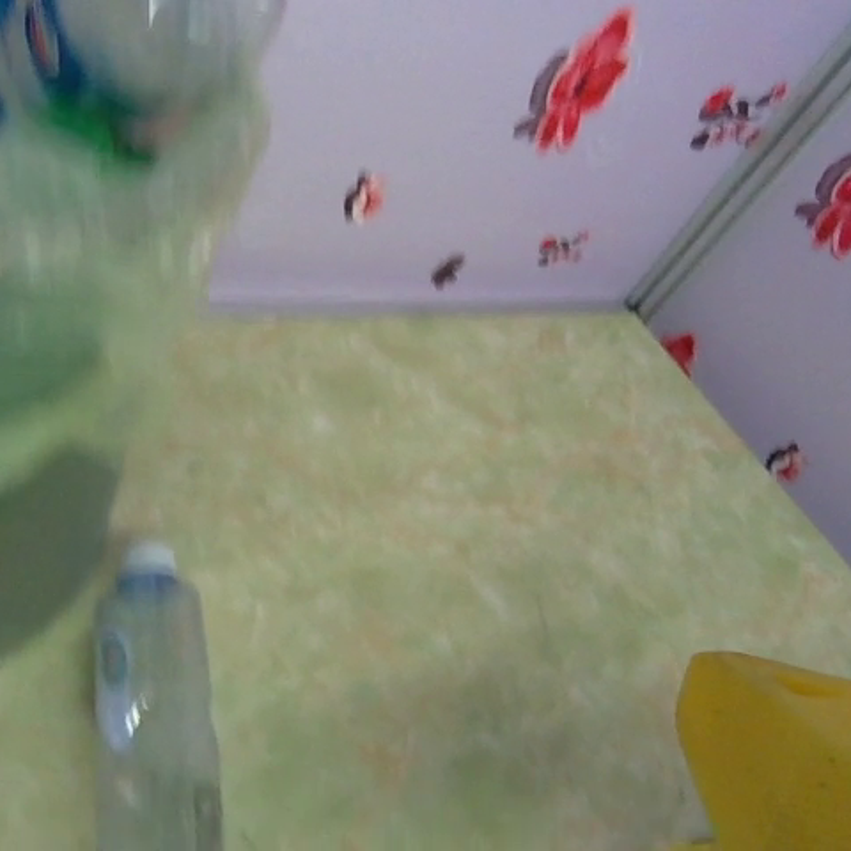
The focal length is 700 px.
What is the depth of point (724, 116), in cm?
67.0
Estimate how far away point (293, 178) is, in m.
0.55
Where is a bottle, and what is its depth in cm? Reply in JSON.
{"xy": [158, 754], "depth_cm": 30.3}
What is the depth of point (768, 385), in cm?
75.4
